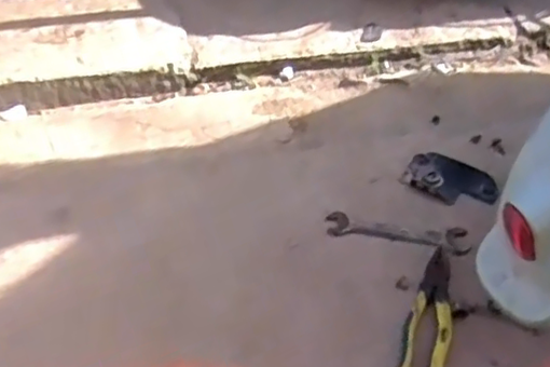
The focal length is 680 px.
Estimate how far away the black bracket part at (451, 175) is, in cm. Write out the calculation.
Edges: (407, 164), (496, 200)
Actual size across the view ≈ 13.8 cm
Size in the image = √((496 − 407)² + (200 − 164)²) = 96 px
Depth = focal length × actual size / size in the image = 680 × 13.8 / 96 = 97.8 cm
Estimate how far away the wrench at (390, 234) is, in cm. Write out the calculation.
Edges: (327, 225), (469, 245)
Actual size across the view ≈ 19.2 cm
Size in the image = √((469 − 327)² + (245 − 225)²) = 143 px
Depth = focal length × actual size / size in the image = 680 × 19.2 / 143 = 91.3 cm
